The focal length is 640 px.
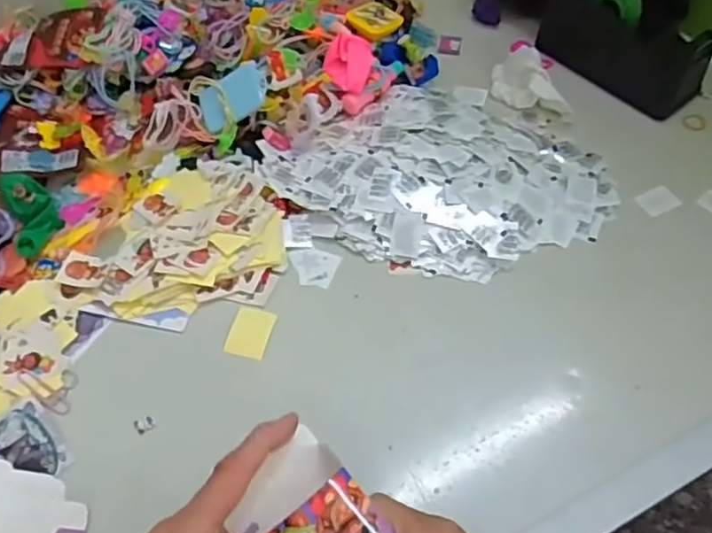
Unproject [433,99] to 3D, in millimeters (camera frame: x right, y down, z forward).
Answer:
(70, -153, 591)

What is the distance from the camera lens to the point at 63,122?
56.3 cm

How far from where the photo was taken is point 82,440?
430mm

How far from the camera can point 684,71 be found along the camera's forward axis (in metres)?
0.571

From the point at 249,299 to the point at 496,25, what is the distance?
40.8 centimetres

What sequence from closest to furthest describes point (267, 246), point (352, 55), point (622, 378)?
point (622, 378) < point (267, 246) < point (352, 55)

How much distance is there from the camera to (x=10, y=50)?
587 millimetres

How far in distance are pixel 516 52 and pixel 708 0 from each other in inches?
6.95

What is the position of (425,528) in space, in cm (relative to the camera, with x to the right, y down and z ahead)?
(3.5, 13.3, 32.9)

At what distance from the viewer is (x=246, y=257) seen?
1.645 ft

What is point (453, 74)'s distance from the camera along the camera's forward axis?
63.9 centimetres

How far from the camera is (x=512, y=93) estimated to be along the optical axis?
23.90 inches

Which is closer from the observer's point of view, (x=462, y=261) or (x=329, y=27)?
(x=462, y=261)

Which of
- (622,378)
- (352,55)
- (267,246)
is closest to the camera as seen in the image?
(622,378)

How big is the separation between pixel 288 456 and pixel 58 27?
47.1 centimetres

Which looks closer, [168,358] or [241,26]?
[168,358]

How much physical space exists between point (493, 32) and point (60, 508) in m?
0.591

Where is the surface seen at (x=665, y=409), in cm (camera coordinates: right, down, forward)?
(21.0, 9.7, 45.0)

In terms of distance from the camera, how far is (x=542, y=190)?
0.547m

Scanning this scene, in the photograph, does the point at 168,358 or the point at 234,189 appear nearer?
the point at 168,358

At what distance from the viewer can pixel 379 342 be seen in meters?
0.477

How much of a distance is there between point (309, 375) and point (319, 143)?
214 mm

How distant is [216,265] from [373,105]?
0.213 metres
